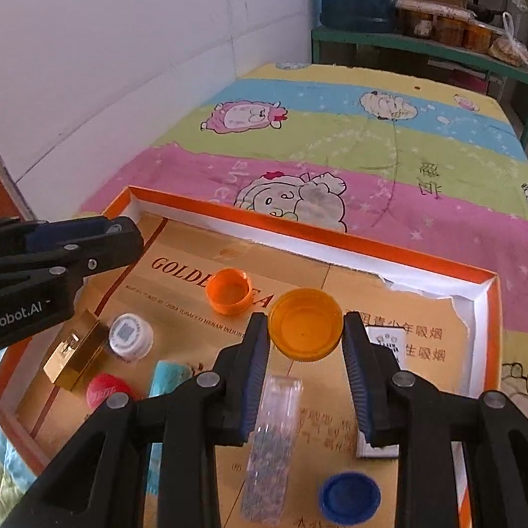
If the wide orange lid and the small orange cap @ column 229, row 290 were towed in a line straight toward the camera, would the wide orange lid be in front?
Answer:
yes
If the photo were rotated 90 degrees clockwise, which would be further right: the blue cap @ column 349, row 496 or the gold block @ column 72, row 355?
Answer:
the gold block
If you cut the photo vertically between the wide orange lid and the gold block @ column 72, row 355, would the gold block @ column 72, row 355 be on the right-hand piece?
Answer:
no
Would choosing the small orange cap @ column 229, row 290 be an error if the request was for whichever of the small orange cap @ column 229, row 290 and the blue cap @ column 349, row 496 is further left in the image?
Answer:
no
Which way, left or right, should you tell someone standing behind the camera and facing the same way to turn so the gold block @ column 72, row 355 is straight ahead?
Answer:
left
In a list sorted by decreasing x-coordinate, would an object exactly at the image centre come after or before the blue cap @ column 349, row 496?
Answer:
after
